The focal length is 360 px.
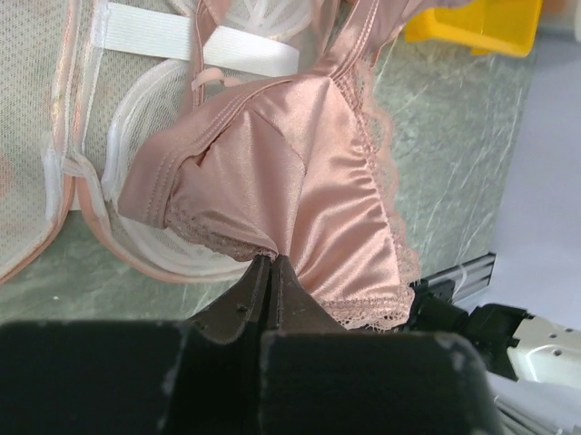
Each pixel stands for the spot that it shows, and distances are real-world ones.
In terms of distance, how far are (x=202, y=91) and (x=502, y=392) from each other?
87.9 centimetres

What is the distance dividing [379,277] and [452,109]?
375 millimetres

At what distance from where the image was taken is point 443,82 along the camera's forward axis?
439 mm

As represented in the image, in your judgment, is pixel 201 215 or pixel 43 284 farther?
pixel 43 284

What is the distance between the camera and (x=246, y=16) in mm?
236

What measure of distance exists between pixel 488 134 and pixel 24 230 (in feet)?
2.017

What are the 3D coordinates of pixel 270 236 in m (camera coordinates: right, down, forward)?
(-0.008, 0.007, 0.149)

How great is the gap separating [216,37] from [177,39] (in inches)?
0.99

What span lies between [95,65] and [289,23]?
133 mm

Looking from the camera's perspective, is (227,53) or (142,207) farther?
(227,53)

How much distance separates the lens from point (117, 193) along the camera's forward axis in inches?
7.95

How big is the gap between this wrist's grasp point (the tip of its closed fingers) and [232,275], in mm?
127

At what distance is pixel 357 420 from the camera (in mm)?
29

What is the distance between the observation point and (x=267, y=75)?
9.63 inches

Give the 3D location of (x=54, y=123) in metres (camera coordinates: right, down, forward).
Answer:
(-0.125, -0.051, 0.187)

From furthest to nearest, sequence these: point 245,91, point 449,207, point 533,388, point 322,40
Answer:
point 533,388 → point 449,207 → point 322,40 → point 245,91

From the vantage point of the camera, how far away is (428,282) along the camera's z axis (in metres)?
0.554

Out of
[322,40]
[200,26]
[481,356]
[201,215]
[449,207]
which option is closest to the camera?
[201,215]

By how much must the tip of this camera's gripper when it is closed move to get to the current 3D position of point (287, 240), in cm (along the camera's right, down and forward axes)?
(0.5, -0.9, 0.3)

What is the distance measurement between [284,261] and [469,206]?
548 millimetres

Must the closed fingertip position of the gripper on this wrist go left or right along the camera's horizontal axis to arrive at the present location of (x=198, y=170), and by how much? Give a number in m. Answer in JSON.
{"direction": "left", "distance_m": 0.034}

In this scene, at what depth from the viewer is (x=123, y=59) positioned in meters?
0.190

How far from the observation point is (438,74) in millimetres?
429

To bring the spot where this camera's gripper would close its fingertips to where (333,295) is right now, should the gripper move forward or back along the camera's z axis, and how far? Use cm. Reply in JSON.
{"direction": "forward", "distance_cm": 2.1}

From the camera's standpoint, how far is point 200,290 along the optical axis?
0.939 feet

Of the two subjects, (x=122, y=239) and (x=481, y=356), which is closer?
(x=122, y=239)

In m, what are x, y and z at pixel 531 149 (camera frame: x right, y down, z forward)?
(0.454, -0.133, 0.659)
